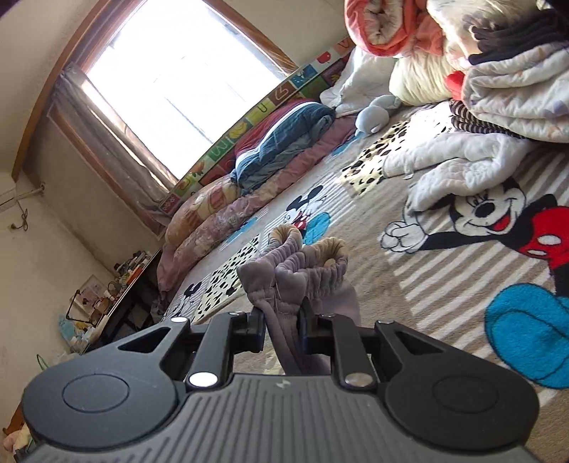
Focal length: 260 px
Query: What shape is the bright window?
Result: The bright window looks like a four-sided, roughly rectangular shape, tilted in the view.
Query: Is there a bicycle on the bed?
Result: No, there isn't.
Query: What is the Euclidean distance between the spot at pixel (x=455, y=160) and point (x=206, y=291)?
Result: 32.8 inches
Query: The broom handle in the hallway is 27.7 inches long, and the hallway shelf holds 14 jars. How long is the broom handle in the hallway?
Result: The broom handle in the hallway is 27.7 inches long.
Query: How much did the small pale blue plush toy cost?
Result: Can't tell from the photo.
Query: Which is closer to where the photo was taken from, point (x=156, y=336) or the cartoon-mouse blanket at pixel (x=444, y=285)?
Result: point (x=156, y=336)
